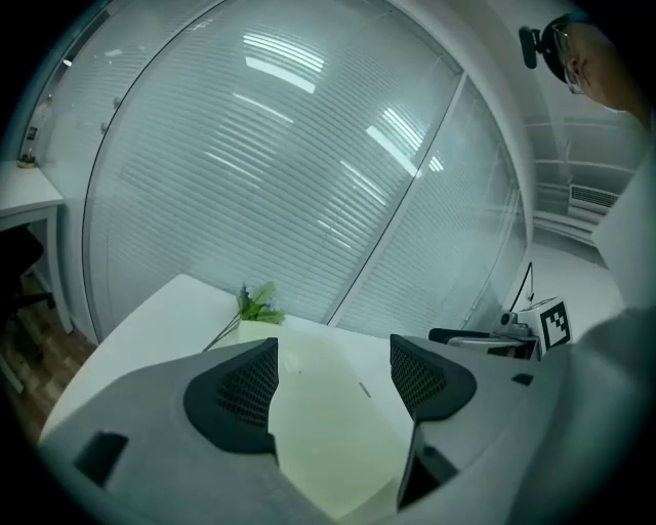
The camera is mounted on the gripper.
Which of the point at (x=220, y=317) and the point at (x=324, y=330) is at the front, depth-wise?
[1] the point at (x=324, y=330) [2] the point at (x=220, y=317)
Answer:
2
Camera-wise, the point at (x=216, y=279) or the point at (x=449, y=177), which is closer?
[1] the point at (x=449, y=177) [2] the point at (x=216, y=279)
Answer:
2
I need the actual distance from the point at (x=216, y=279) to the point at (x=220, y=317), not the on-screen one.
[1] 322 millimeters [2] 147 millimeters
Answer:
2
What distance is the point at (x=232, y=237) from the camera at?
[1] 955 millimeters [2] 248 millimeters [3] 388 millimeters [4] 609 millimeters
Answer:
3
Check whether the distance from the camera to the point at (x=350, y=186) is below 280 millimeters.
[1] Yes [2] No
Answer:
2
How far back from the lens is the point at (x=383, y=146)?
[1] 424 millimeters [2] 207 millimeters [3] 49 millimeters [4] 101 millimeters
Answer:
1
